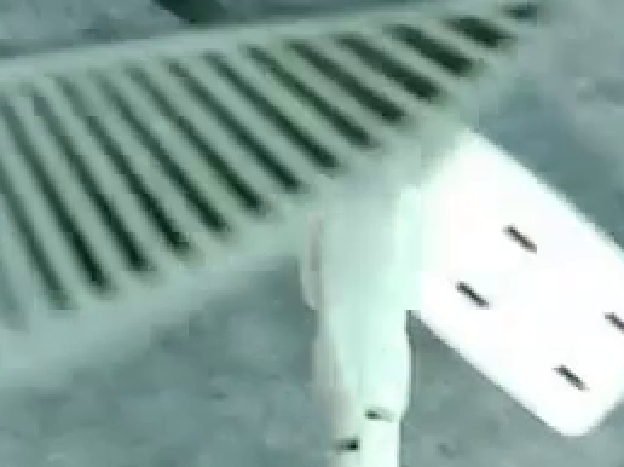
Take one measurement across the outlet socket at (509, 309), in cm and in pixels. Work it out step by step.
True size ~ 2.9 cm
Edge pixels: (467, 362), (585, 218)
Size in pixels = sqrt((585 - 467)**2 + (362 - 218)**2) = 186 px
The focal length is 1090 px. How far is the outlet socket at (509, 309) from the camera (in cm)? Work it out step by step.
Distance from the camera = focal length * true size / size in pixels = 1090 * 2.9 / 186 = 17.0 cm
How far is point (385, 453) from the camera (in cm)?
12.2
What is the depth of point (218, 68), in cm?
8.5
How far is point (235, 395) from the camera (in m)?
0.19
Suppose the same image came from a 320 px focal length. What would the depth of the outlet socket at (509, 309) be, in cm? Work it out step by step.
Distance from the camera = focal length * true size / size in pixels = 320 * 2.9 / 186 = 5.0 cm
